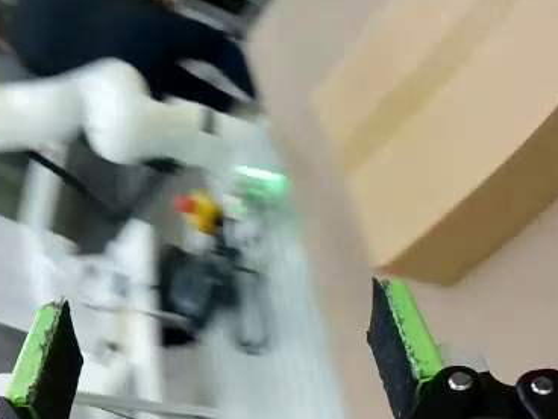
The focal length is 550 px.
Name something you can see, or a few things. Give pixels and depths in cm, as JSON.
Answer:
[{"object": "box", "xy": [485, 73], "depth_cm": 42.6}]

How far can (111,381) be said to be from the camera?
3.976ft

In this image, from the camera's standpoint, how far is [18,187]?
149.05 inches

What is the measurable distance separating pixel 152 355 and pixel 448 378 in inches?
45.05

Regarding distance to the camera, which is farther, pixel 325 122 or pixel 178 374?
pixel 178 374

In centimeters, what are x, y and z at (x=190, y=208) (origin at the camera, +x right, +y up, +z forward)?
(-19.6, 0.1, 121.7)

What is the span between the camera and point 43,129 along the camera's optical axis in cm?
88.6

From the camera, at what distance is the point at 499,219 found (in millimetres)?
458

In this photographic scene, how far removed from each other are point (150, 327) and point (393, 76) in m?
0.888

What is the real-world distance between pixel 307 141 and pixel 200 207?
1.519 feet

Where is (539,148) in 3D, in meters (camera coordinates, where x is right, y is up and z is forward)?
(0.202, 0.044, 0.393)

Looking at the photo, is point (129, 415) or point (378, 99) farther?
point (129, 415)

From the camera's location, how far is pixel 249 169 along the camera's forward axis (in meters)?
1.018

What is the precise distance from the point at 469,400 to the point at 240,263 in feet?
3.318

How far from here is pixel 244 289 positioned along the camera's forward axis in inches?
42.43

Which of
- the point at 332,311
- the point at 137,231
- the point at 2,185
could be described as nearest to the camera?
the point at 332,311

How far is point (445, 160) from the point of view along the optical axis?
446 millimetres

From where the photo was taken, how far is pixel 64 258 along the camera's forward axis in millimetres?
1295
